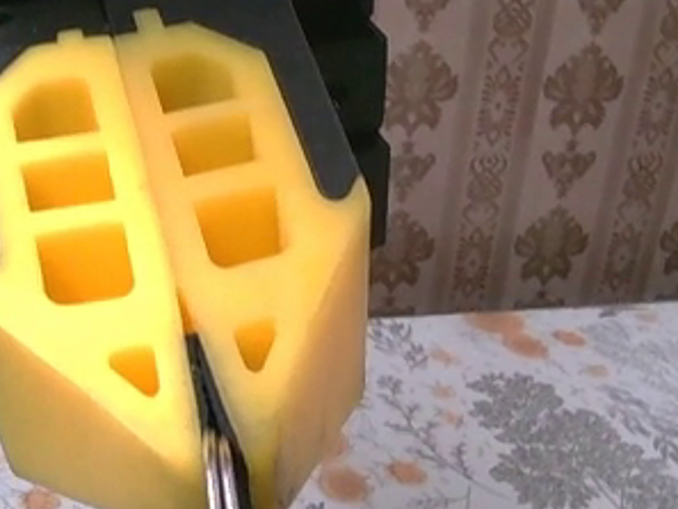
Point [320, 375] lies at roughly 10.2 centimeters from the camera.
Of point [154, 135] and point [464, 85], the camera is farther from point [464, 85].
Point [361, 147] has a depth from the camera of 17.0 centimeters.
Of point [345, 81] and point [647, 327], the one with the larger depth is point [647, 327].
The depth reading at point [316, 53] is 15.8 centimeters.
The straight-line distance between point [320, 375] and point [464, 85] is 64.1 centimeters.
